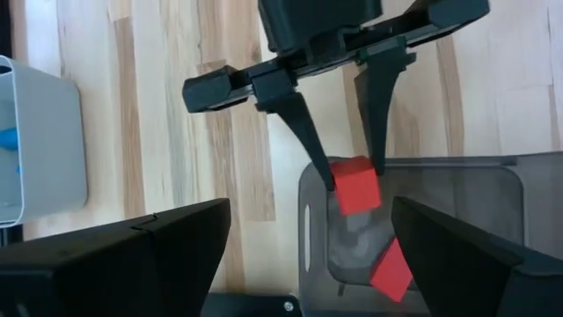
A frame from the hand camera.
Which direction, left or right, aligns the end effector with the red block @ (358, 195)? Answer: Right
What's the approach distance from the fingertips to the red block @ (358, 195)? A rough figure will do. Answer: 3 inches
